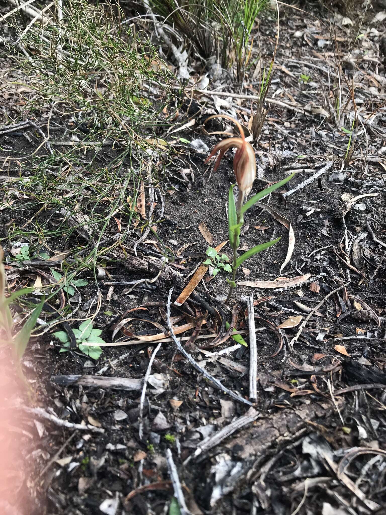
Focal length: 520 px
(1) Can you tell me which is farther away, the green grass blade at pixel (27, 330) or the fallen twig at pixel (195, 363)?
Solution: The fallen twig is deeper.
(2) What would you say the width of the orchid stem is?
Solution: 0.1 in wide.
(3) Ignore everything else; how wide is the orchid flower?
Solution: Best guess: 1.5 in.
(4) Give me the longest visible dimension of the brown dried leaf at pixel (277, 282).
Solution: It's about 3.0 in long.
